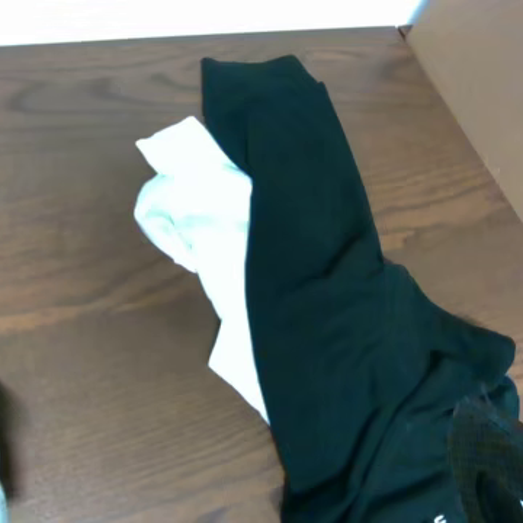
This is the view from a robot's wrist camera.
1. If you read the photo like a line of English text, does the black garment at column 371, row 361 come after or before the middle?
After.
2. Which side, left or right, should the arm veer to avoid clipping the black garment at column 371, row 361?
Left.
